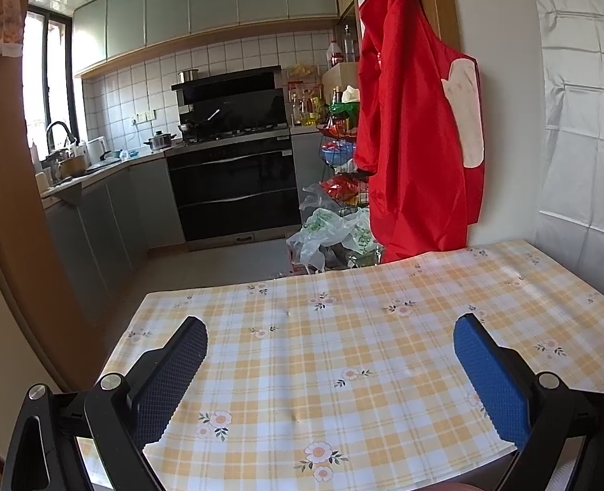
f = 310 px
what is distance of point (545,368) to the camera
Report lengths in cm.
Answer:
It's roughly 39.3 cm from the lens.
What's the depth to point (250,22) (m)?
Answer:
I'd estimate 1.806 m.
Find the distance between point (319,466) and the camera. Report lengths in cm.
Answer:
That's 35.1 cm.
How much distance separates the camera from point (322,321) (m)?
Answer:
Approximately 0.655 m.
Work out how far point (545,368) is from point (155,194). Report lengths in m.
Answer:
Somewhere around 2.336 m.
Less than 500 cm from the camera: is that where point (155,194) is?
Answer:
Yes.
